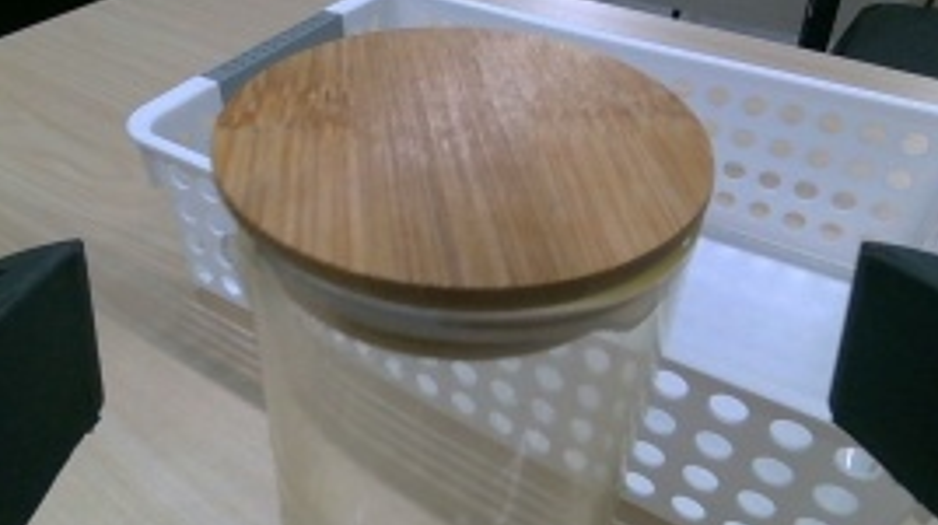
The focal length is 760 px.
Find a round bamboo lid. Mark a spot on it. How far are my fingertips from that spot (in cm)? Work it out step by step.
Where the fingertips would meet: at (454, 260), depth ≈ 11.2 cm
Round bamboo lid: at (463, 166), depth ≈ 9.7 cm
Ahead = object depth − fingertip depth = 9.7 − 11.2 = -1.5 cm
Right of the fingertips ≈ 0.0 cm
Down from the fingertips ≈ -1.3 cm
Total distance = √(ahead² + right² + down²) = √((-1.5)² + 0.0² + (-1.3)²) = 2.0 cm
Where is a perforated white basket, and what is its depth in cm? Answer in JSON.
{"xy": [852, 166], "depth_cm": 29.1}
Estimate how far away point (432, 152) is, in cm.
10.0
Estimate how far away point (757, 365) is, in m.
0.269
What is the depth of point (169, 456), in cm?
24.3
